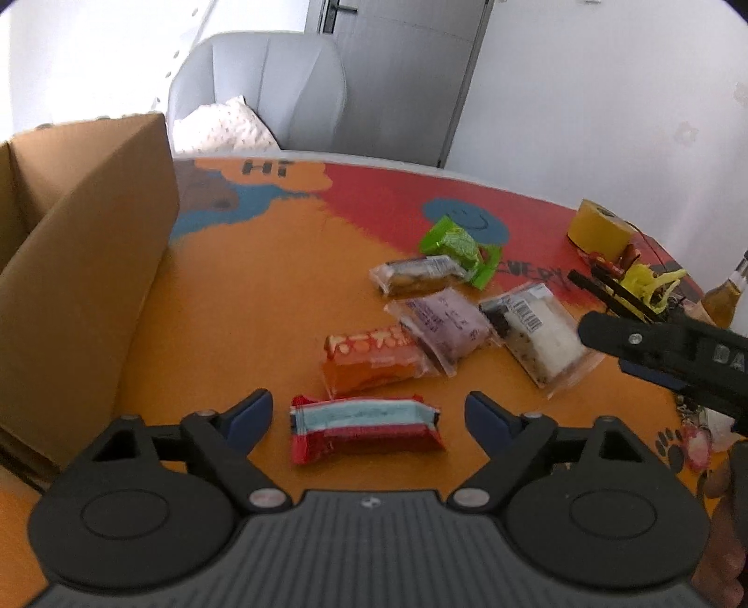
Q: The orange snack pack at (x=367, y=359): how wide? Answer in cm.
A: roughly 2.7cm
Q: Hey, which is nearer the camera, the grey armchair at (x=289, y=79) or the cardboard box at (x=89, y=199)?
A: the cardboard box
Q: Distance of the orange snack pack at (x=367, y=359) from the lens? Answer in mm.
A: roughly 160mm
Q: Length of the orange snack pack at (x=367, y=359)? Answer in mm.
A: roughly 51mm
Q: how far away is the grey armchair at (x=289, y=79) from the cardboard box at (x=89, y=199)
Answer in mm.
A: roughly 859mm
